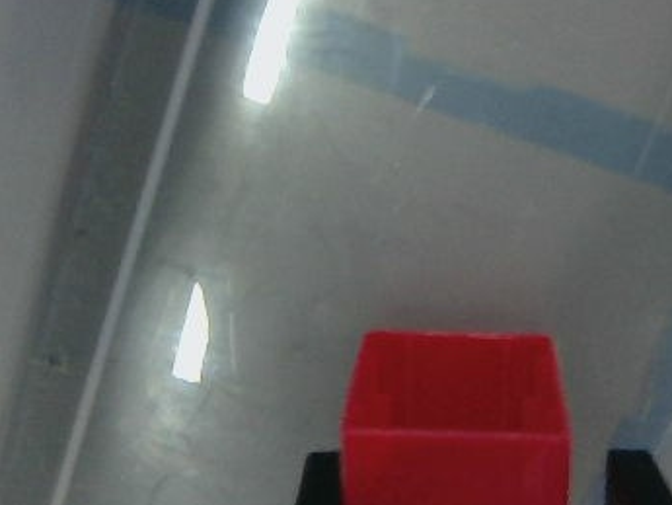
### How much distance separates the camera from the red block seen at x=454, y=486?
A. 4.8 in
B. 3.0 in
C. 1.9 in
A.

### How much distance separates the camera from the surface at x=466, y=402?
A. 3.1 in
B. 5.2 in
B.

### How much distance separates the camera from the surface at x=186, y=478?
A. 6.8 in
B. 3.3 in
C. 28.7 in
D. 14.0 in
A.

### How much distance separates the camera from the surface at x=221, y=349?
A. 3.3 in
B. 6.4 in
B.

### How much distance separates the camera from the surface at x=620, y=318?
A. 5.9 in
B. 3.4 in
A.

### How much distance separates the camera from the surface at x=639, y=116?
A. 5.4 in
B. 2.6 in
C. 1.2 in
A.

